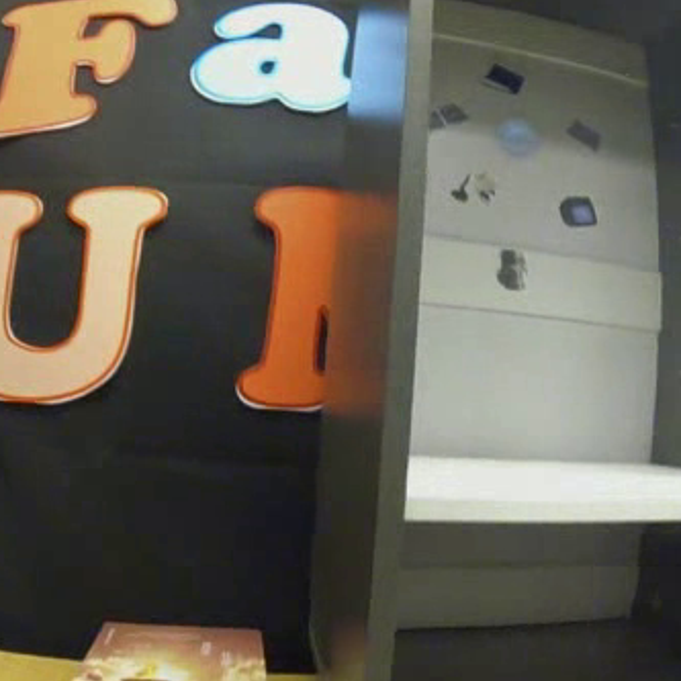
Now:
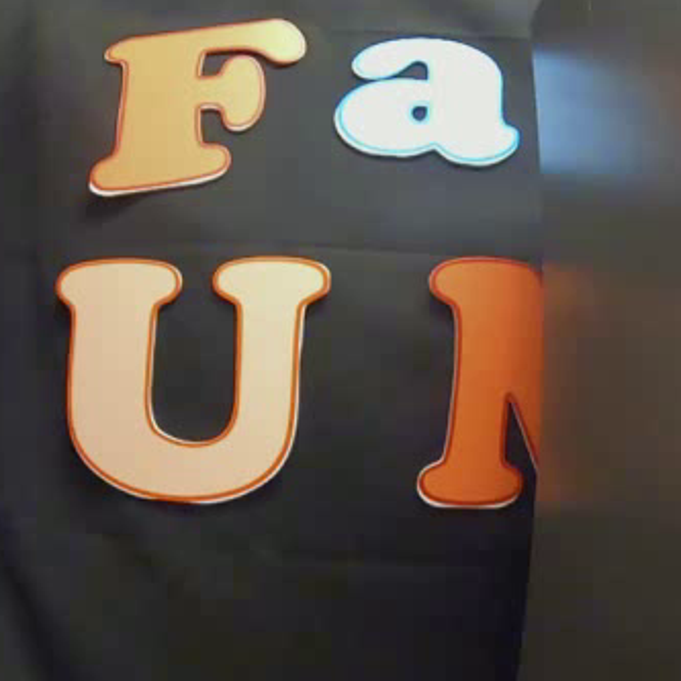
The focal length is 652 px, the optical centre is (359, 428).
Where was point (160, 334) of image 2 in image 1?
[20, 255]
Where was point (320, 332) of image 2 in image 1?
[156, 252]
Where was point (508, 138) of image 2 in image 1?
[343, 88]
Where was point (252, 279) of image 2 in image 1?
[101, 206]
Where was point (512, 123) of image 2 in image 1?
[348, 75]
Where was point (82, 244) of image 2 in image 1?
out of view
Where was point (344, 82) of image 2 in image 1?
[205, 41]
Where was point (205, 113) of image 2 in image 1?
[80, 68]
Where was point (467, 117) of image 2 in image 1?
[310, 70]
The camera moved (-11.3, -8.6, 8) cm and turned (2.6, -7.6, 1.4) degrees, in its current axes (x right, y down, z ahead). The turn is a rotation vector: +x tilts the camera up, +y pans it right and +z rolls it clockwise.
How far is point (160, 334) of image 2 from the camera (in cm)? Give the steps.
Same point in image 1: (20, 255)
Lens distortion: too large to triangulate
Depth ≈ 71.9 cm
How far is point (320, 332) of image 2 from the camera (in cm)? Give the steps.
Same point in image 1: (156, 252)
Lens distortion: too large to triangulate
Depth ≈ 72.0 cm
